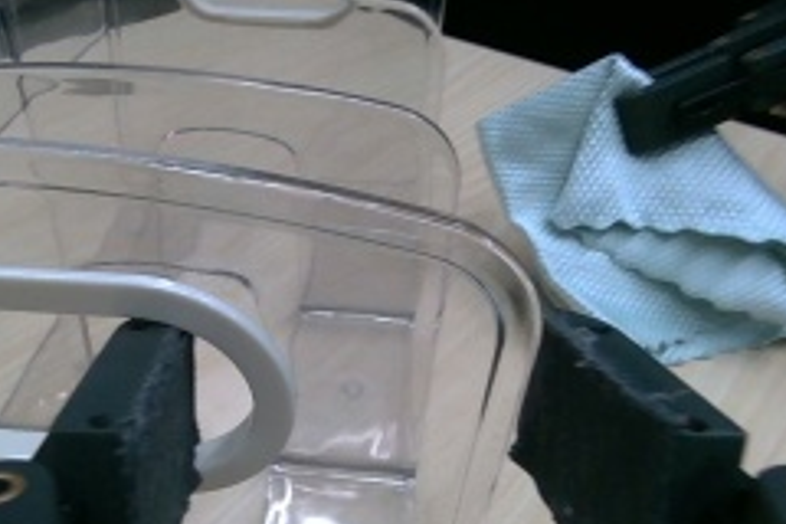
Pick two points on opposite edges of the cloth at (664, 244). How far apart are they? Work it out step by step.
Real span ≈ 13.9 cm
Opposite edges: (518, 102), (764, 341)
Span in pixels = sqrt((764 - 518)^2 + (341 - 102)^2) = 343 px
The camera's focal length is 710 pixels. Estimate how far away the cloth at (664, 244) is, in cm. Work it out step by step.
Depth = focal length * real span / span in pixels = 710 * 13.9 / 343 = 28.8 cm
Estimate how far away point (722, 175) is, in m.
0.268
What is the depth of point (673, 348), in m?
0.282
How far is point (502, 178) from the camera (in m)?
0.296
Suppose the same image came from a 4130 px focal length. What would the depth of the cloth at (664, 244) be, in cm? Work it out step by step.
Depth = focal length * real span / span in pixels = 4130 * 13.9 / 343 = 167.4 cm
